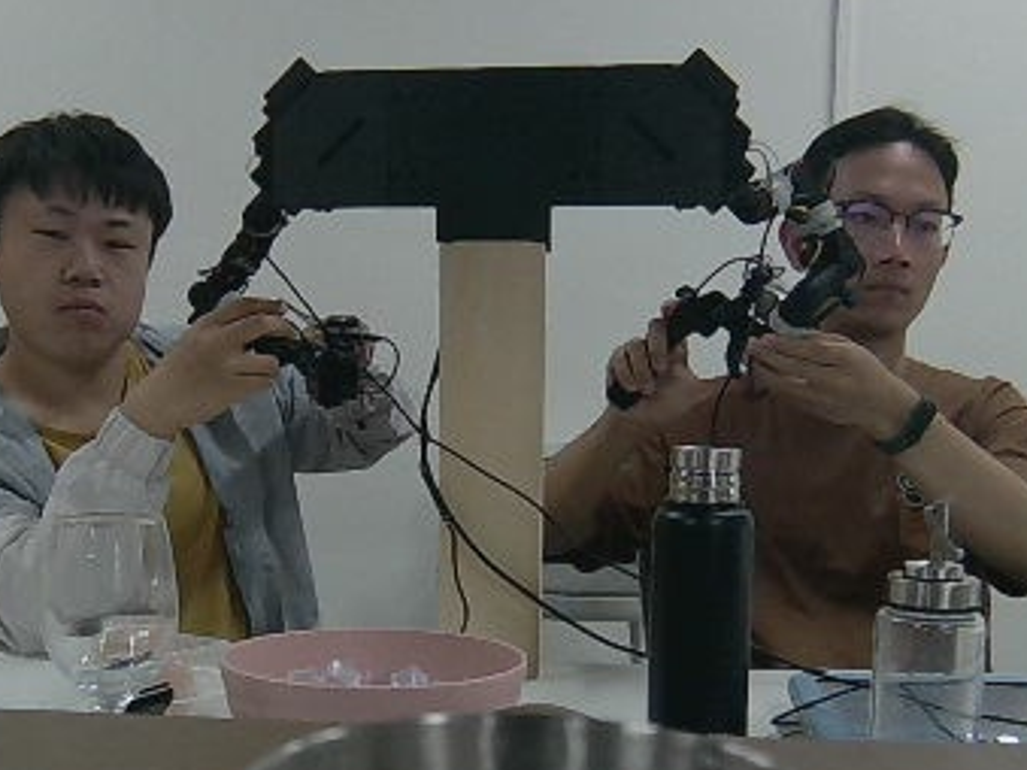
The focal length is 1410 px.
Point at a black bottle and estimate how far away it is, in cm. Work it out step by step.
Pixel: (698, 553)
Endpoints: (646, 589), (749, 589)
Size in pixels = 749 - 646 = 103 px
Physical size ≈ 7.1 cm
Depth = focal length × physical size / size in pixels = 1410 × 7.1 / 103 = 97.2 cm
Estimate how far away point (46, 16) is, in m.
2.491
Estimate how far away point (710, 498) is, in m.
0.977
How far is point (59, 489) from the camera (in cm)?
133.3
